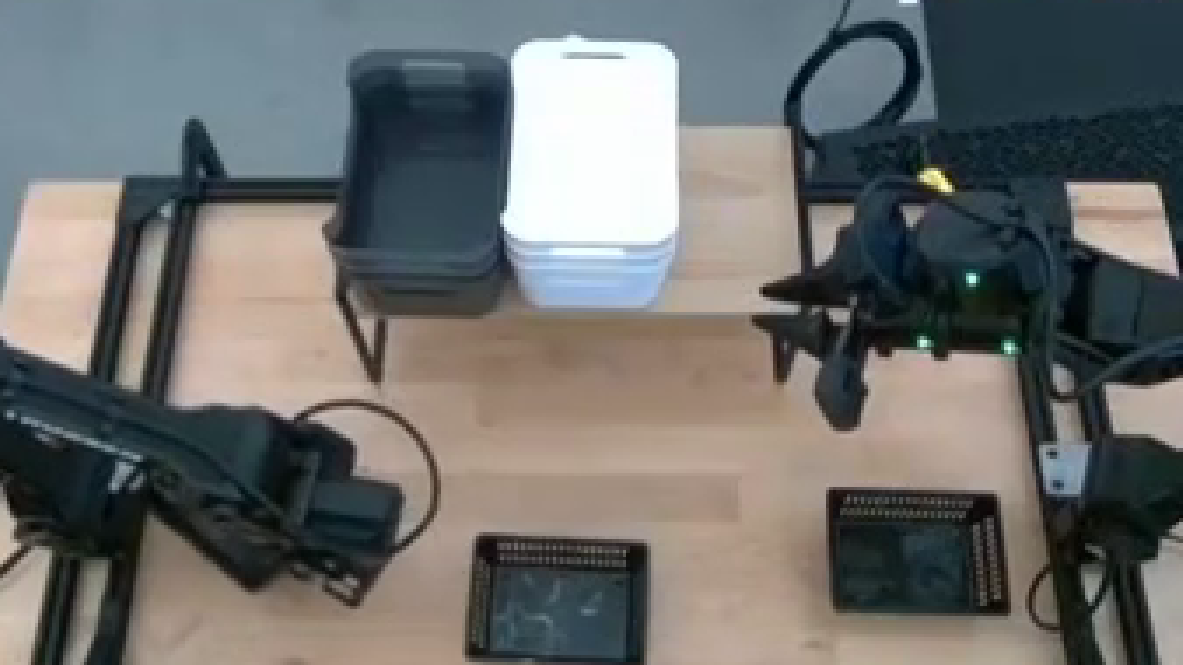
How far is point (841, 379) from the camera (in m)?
0.763
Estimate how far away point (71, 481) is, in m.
0.894
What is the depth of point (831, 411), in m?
0.774
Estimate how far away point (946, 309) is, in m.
0.763
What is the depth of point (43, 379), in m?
0.694
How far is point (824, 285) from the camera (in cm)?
84.3
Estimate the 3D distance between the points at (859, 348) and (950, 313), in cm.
6.8
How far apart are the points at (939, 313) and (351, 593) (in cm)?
50.1
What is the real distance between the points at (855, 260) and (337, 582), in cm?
47.8
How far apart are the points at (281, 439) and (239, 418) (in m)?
0.032
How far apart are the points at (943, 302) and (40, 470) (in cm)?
69.0
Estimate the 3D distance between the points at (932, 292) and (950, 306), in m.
0.016
